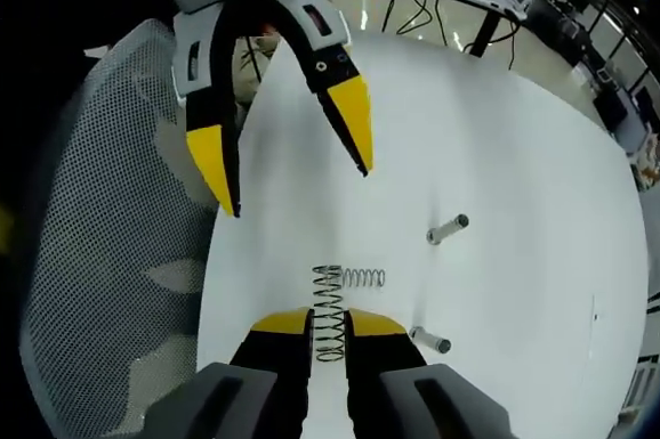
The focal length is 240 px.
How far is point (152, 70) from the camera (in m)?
0.160
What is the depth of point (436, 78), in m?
0.308
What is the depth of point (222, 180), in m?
0.116
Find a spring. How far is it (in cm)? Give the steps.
Pixel: (353, 277)
Endpoints: (341, 277), (384, 277)
Size in pixels = 384 − 341 = 43 px
True size ≈ 3.9 cm
Distance from the camera = focal length × true size / size in pixels = 240 × 3.9 / 43 = 21.8 cm
